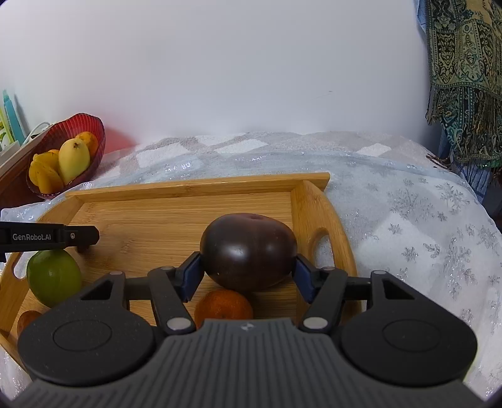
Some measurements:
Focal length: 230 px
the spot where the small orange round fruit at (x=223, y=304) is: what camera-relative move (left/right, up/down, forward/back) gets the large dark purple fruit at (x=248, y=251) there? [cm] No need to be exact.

left: 1, down: 4, forward: 1

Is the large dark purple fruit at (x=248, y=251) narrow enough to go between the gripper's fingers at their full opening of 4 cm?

no

